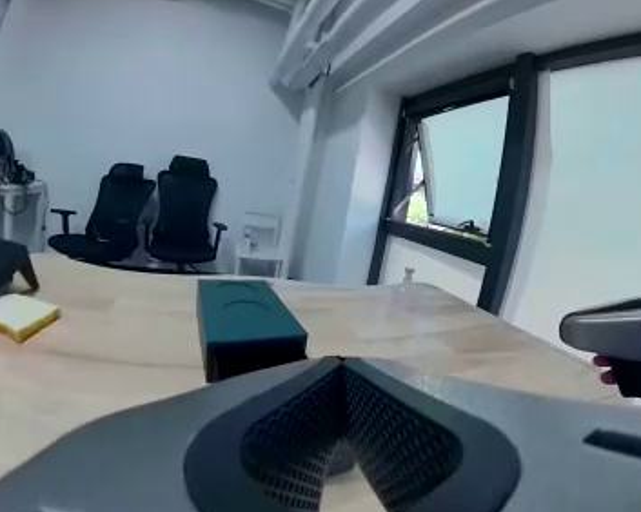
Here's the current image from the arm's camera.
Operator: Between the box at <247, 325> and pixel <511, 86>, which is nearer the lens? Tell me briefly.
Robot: The box at <247, 325>, by the look of it.
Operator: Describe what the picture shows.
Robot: A gripper is held over a light wooden table with a dark teal box and a yellow-and-white sponge-like block on it, with black office chairs against a white wall and a dark-framed window behind.
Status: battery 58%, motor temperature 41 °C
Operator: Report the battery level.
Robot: 58%
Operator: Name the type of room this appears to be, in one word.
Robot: Office
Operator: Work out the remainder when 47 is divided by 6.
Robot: The remainder is 5.
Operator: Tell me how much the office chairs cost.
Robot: Can't tell from the photo.
